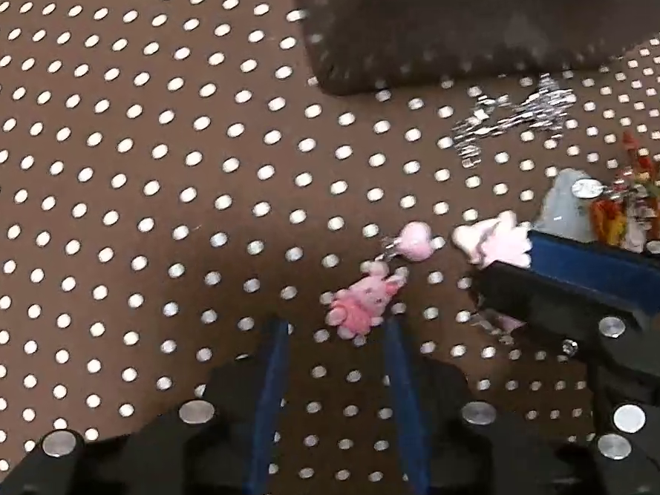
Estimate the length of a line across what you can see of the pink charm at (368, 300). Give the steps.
Physical size: about 1.2 cm
Edge pixels: (346, 288), (385, 310)
Size in pixels = sqrt((385 - 346)^2 + (310 - 288)^2) = 45 px
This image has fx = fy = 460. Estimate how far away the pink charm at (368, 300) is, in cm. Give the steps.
Depth = focal length * physical size / size in pixels = 460 * 1.2 / 45 = 12.3 cm
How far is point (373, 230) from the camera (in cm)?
12.2
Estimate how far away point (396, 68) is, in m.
0.12
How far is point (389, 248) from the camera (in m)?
0.12
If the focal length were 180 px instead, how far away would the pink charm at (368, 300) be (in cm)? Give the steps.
Depth = focal length * physical size / size in pixels = 180 * 1.2 / 45 = 4.8 cm
